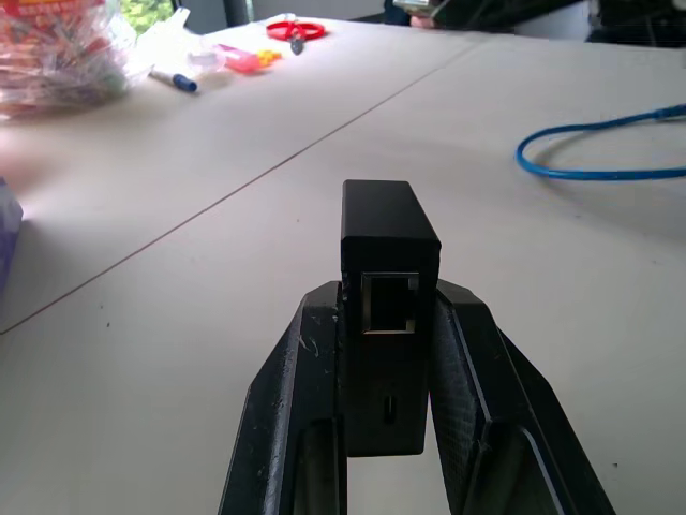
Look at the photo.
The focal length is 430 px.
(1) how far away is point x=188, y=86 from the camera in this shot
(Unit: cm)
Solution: 41
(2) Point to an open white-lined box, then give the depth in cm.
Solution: no open white-lined box in this image
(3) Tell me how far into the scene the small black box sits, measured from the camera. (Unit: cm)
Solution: 8
